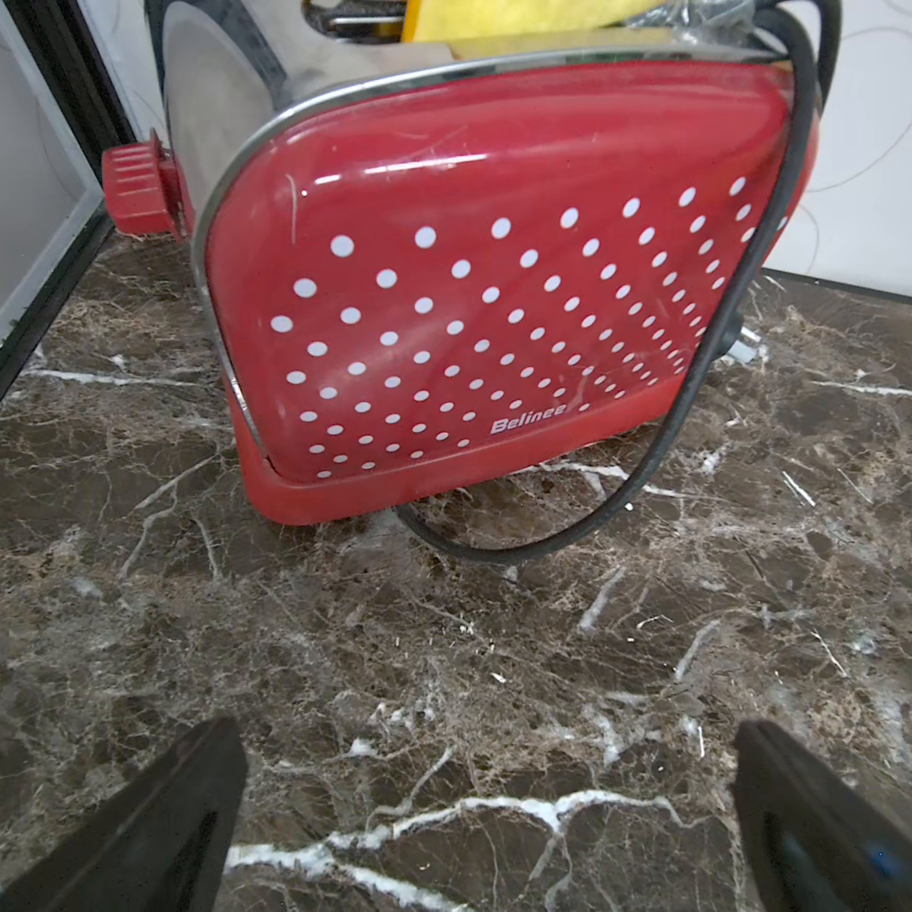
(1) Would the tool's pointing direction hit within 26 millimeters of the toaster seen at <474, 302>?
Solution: No.
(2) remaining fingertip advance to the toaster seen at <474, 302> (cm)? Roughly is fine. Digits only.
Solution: 12
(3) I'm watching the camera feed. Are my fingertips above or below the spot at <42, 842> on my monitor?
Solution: Above.
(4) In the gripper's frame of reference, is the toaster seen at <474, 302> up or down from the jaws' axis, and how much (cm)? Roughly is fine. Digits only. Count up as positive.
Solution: 5
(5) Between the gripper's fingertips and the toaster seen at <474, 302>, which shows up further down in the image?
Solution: The gripper's fingertips.
